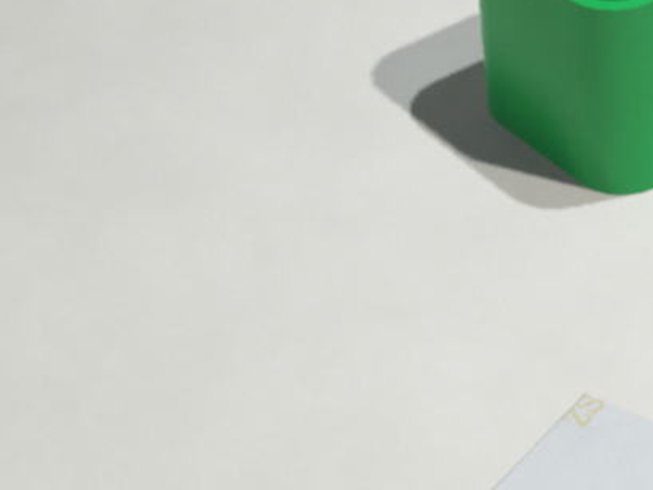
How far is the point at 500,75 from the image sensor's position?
2.899 feet

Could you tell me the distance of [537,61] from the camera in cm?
85.4

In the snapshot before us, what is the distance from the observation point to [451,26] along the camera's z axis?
3.152 feet

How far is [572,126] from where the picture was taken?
2.794 feet

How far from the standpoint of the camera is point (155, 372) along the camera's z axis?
80.6 cm

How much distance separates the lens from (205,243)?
0.86 metres
